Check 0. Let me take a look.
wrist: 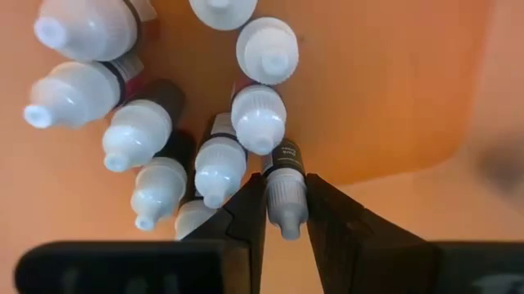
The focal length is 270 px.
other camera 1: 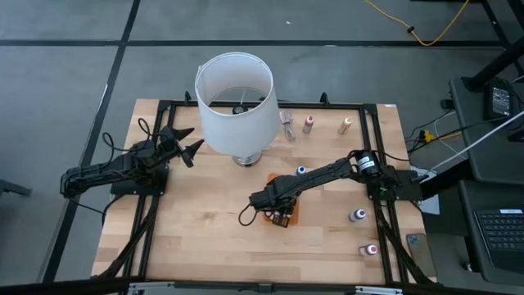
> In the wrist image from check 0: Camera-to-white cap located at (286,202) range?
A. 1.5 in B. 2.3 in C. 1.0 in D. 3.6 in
D
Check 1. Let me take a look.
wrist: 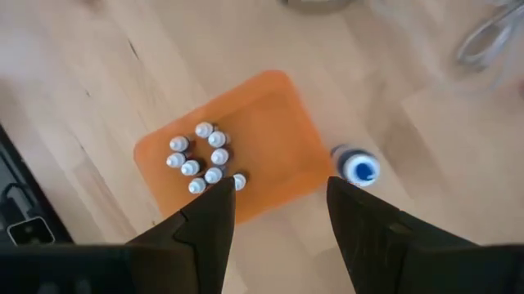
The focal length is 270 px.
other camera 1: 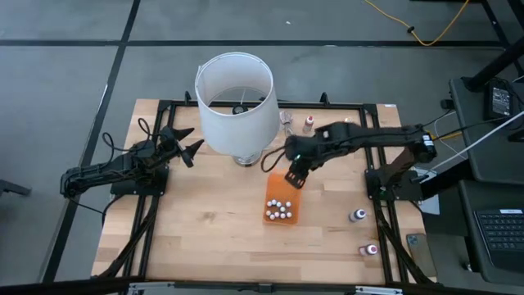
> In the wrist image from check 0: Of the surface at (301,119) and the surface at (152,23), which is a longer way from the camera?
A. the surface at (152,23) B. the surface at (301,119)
B
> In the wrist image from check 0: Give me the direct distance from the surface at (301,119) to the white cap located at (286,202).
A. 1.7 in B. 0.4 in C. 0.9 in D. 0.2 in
A
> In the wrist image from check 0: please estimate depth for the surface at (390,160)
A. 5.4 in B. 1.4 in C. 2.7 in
A
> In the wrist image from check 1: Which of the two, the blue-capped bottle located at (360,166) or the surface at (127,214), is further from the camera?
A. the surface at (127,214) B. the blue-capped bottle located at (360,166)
A
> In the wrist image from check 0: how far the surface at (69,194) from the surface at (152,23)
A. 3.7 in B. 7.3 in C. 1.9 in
A
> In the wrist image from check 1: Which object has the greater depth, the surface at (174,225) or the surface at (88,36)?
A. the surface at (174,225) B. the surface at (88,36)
B
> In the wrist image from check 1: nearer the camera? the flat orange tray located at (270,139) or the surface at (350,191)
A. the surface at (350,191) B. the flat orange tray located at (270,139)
A
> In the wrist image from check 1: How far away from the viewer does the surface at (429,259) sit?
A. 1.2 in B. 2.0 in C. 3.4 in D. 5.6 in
B
